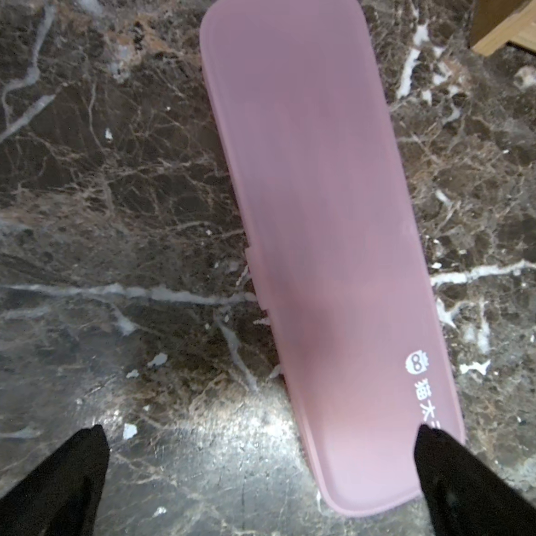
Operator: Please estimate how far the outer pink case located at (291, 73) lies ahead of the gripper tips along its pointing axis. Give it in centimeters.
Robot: about 9.4 centimeters
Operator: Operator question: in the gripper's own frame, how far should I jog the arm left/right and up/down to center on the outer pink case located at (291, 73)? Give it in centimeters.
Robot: 1.1 centimeters right and 9.8 centimeters up
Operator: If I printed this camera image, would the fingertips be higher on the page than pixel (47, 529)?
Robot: yes
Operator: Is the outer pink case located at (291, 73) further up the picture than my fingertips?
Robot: yes
